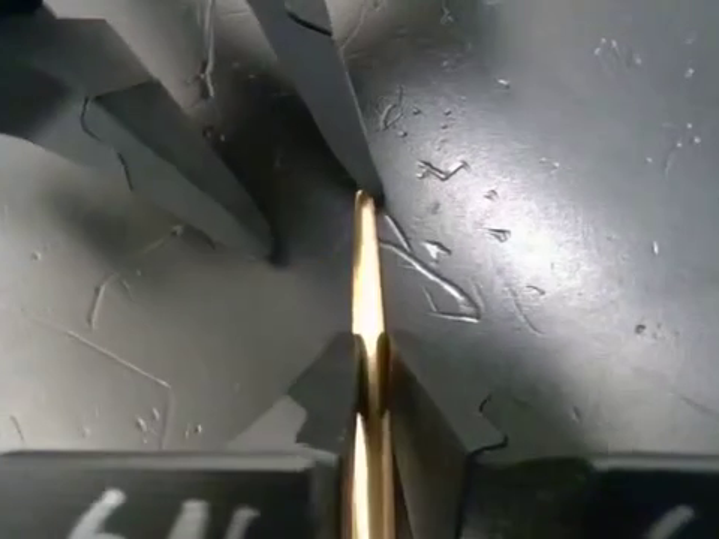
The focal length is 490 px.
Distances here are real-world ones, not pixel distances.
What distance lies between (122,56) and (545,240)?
95mm

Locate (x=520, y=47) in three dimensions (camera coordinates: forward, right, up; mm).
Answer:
(99, 32, 44)

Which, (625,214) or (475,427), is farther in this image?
(625,214)

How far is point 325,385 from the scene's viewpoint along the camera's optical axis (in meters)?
0.076

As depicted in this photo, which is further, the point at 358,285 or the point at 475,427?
the point at 358,285

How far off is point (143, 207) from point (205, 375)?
0.140 feet

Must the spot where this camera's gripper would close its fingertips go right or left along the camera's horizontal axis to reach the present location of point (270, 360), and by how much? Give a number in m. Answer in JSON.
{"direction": "left", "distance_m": 0.021}

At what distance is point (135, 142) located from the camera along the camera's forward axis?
9.4 centimetres

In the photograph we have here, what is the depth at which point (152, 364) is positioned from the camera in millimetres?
102

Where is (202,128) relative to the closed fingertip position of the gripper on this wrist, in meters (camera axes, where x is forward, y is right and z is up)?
(0.003, -0.040, 0.052)

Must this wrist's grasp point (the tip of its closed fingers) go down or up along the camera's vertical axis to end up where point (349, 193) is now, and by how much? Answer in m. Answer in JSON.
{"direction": "up", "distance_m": 0.034}

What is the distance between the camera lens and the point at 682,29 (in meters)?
0.094

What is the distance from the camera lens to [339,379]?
0.258ft

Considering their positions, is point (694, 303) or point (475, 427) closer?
point (475, 427)

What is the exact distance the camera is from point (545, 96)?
97 millimetres

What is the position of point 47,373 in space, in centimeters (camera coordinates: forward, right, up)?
(10.9, -7.4, -2.5)

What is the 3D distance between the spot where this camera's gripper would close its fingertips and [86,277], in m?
0.070

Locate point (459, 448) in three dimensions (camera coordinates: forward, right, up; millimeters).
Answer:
(65, 13, -24)

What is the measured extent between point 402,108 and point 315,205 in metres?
0.027

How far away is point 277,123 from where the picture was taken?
0.356 ft

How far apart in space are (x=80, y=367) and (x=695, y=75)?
0.138 metres

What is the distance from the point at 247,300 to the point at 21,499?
6.9 cm

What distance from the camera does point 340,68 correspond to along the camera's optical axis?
9.9 centimetres

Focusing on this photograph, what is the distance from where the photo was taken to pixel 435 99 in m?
0.101
